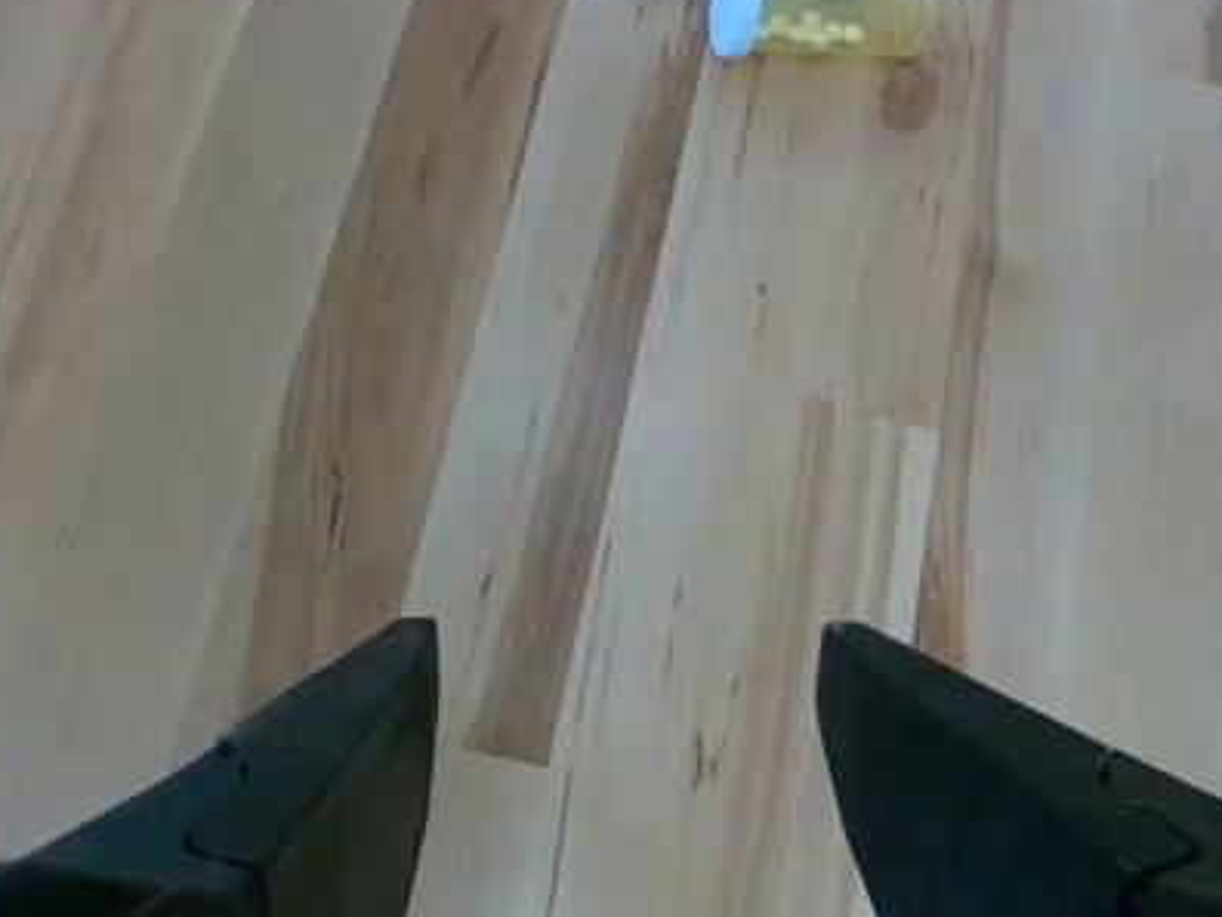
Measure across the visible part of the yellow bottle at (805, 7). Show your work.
Actual size: about 6.8 cm
Opposite edges: (711, 7), (936, 7)
Size in the image = 936 - 711 = 225 px
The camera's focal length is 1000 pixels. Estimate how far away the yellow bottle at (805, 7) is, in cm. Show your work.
Depth = focal length * actual size / size in the image = 1000 * 6.8 / 225 = 30.2 cm
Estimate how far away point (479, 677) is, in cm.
24.6
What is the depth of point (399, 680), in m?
0.09
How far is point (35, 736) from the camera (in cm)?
23.0
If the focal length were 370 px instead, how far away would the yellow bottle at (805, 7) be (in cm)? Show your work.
Depth = focal length * actual size / size in the image = 370 * 6.8 / 225 = 11.2 cm
